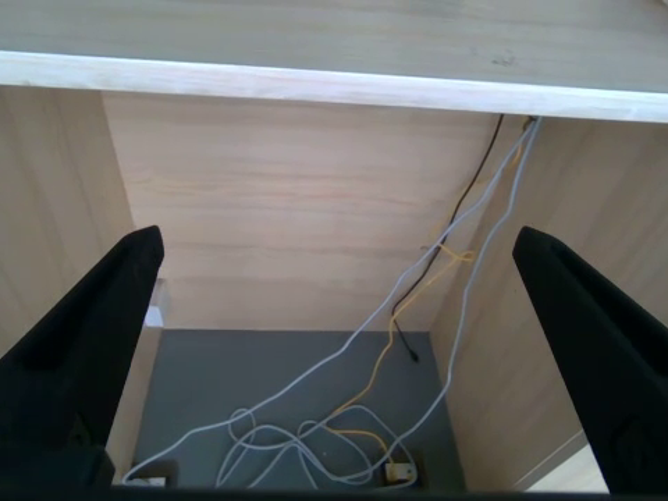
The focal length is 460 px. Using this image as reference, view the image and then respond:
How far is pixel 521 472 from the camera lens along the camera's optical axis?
84.3 centimetres

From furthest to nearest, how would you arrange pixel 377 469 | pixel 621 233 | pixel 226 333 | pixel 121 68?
pixel 226 333 > pixel 377 469 > pixel 621 233 > pixel 121 68

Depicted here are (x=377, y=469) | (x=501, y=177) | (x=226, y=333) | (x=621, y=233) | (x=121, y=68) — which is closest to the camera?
(x=121, y=68)

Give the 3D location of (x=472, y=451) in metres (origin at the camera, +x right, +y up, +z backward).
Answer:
(0.300, -0.437, -1.017)

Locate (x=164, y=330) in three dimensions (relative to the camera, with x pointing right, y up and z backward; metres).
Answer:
(-0.431, -0.207, -1.170)

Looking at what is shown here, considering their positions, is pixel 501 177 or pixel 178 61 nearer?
pixel 178 61

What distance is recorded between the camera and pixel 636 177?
611 millimetres

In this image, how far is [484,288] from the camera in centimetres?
97.4

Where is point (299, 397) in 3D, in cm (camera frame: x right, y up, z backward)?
(-8.0, -35.2, -110.2)

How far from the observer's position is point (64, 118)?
59.1 centimetres

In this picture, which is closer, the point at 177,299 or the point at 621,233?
the point at 621,233

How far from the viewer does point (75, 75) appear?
0.700 ft

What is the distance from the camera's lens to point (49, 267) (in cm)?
54.1

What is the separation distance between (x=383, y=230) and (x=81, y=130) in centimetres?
59.8

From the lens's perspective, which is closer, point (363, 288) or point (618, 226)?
point (618, 226)

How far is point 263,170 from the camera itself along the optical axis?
33.74 inches

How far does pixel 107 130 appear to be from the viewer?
2.458ft

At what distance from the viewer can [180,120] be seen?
0.766m

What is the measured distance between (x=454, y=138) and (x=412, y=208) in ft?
0.547

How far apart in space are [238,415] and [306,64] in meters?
0.974

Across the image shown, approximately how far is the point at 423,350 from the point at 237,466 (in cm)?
54.3

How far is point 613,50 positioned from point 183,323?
3.432 feet

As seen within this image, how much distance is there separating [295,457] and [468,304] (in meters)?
0.509
